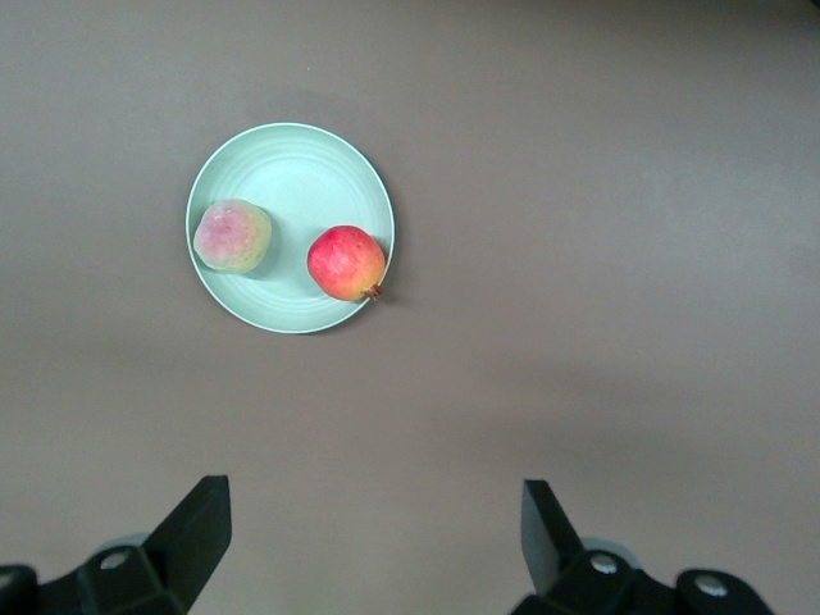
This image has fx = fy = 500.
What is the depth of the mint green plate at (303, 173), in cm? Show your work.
Actual span ≈ 22.6 cm
Edges: (290, 123), (290, 332)
Span in pixels = 332 - 123 = 209 px
Distance = focal length * actual span / span in pixels = 500 * 22.6 / 209 = 54.1 cm
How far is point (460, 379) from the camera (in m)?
0.586
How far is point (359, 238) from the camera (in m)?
0.495
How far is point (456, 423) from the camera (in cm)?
59.4
